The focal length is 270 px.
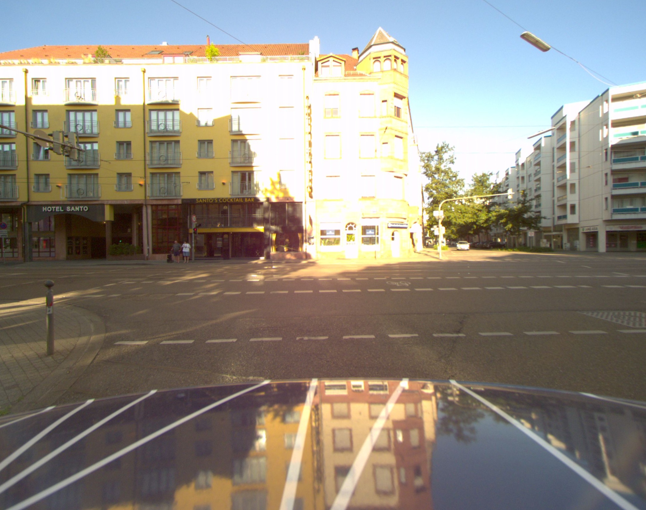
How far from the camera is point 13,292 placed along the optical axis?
9322 millimetres

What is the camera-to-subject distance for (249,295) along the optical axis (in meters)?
8.04

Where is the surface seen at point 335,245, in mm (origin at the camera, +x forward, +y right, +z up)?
(24153, 1089, 868)

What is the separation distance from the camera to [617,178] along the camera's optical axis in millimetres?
31414

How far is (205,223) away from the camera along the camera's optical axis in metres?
22.9

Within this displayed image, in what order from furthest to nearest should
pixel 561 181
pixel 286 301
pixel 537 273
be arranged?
1. pixel 561 181
2. pixel 537 273
3. pixel 286 301

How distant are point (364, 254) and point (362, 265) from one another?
5.46 m

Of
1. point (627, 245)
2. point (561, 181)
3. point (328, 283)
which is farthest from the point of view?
point (561, 181)

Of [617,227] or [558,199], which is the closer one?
[617,227]

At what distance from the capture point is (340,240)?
93.7 feet

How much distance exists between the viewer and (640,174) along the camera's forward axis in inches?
1209

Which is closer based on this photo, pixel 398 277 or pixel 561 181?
pixel 398 277

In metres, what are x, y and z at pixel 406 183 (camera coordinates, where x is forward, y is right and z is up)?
(24.27, 7.55, 6.53)

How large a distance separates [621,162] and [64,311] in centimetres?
4715

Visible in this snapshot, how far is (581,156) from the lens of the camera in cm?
3554

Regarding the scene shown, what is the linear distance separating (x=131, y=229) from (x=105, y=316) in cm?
2469

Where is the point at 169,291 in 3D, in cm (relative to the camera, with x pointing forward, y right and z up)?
(891, -517, -121)

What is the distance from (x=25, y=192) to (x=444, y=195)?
56920 mm

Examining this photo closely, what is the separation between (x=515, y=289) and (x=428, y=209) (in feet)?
152

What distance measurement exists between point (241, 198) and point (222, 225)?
2.86 metres

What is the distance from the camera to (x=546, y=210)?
145 feet

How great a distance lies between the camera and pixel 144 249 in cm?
2259

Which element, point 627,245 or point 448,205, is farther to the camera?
point 448,205
